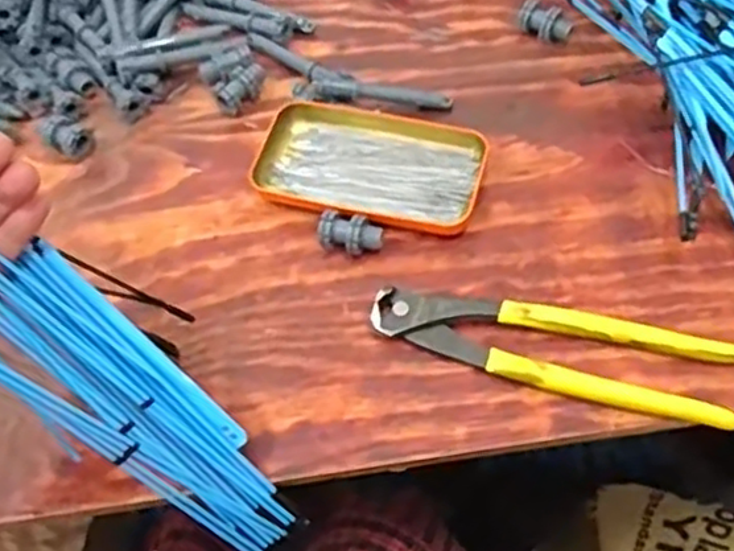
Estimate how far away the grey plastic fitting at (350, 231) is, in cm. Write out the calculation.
Opposite edges: (317, 228), (384, 241)
True span ≈ 4.2 cm
Span in pixels = sqrt((384 - 317)^2 + (241 - 228)^2) = 68 px
Focal length ≈ 810 px
Distance from the camera = focal length * true span / span in pixels = 810 * 4.2 / 68 = 50.0 cm
